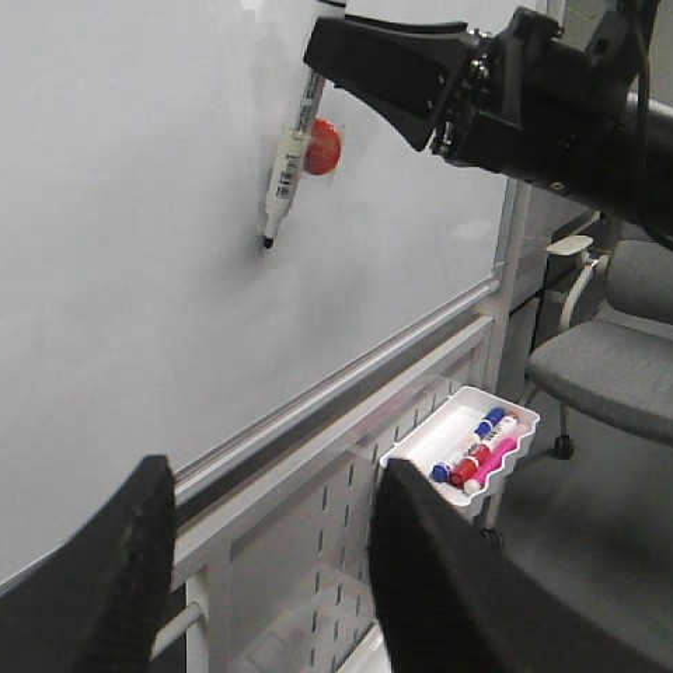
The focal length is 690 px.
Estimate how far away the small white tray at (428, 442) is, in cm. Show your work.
Real size ≈ 9.1 cm
Edges: (428, 419), (511, 472)
Size in the image = sqrt((511 - 428)^2 + (472 - 419)^2) = 98 px
Distance from the camera = focal length * real size / size in the image = 690 * 9.1 / 98 = 64.1 cm
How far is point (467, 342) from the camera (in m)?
0.70
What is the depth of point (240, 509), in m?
0.43
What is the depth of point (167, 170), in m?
0.31
